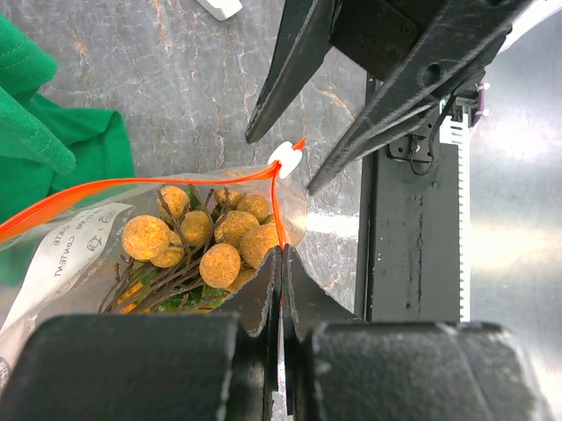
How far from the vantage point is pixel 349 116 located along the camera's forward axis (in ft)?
1.483

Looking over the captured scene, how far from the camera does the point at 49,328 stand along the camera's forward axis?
3.3 centimetres

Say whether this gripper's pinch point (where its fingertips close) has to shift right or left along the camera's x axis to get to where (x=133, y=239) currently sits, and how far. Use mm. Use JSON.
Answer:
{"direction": "left", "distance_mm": 77}

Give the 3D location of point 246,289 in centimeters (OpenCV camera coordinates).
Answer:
(-1.1, 2.2, 9.6)

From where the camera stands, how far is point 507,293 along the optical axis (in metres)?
0.435

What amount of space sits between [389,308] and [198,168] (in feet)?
0.933

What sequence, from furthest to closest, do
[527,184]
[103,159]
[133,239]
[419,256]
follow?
[527,184]
[419,256]
[103,159]
[133,239]

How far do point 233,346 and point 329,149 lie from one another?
0.419 metres

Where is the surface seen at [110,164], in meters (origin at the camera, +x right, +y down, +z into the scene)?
(-0.200, -0.054, 0.389)

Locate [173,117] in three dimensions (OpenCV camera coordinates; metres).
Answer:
(-0.138, -0.115, 0.420)

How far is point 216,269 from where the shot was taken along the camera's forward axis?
17.7cm

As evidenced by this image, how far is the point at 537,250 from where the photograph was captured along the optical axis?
453 mm

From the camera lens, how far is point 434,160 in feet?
1.471

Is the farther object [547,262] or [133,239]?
[547,262]

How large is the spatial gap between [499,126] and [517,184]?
0.280ft

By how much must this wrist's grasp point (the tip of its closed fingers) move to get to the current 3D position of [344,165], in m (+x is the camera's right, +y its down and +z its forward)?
(0.030, -0.041, 0.020)

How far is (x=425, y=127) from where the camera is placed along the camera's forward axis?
0.450 m

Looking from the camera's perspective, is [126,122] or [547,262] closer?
[126,122]

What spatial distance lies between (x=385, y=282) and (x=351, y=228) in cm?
7.8

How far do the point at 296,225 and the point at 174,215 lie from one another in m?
0.217

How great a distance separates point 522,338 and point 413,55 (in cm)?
44.2

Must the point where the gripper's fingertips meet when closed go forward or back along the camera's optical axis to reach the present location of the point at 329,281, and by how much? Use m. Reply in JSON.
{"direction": "forward", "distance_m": 0.260}

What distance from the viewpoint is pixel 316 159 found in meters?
0.434

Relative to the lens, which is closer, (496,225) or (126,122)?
(126,122)

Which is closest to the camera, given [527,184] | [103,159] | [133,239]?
[133,239]

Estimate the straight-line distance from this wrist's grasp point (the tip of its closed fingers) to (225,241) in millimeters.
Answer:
61

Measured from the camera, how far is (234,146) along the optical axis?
1.389 ft
